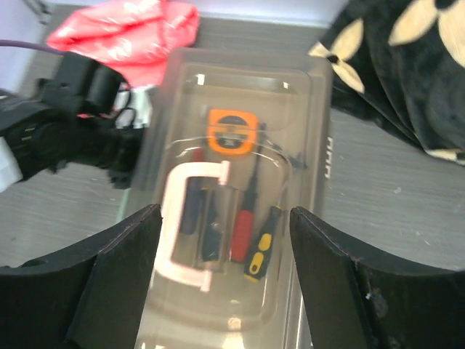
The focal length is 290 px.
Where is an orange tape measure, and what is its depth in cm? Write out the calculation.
Pixel: (231, 132)
Edges: (207, 130), (256, 134)
Size in the image = √((256 − 207)² + (134 − 130)²) = 49 px
Actual size ≈ 5.4 cm
Depth = focal length × actual size ÷ size in the image = 290 × 5.4 ÷ 49 = 32.0 cm
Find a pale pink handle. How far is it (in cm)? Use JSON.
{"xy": [183, 274], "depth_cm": 25.6}
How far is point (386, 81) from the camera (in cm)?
45.4
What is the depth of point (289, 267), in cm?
26.4
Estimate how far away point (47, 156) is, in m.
0.268
